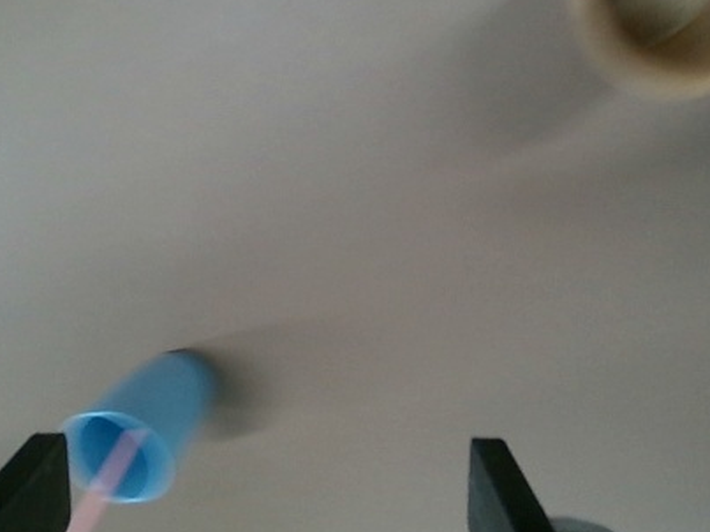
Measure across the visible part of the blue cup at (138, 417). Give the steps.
True size: about 7.5 cm
Opposite edges: (116, 386), (175, 468)
Size in pixels = sqrt((175 - 116)^2 + (468 - 386)^2) = 101 px
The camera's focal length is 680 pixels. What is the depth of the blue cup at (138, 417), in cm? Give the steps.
Depth = focal length * true size / size in pixels = 680 * 7.5 / 101 = 50.5 cm
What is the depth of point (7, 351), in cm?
62.6
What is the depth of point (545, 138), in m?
0.432
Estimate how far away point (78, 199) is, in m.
0.549
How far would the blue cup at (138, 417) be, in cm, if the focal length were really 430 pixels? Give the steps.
Depth = focal length * true size / size in pixels = 430 * 7.5 / 101 = 31.9 cm
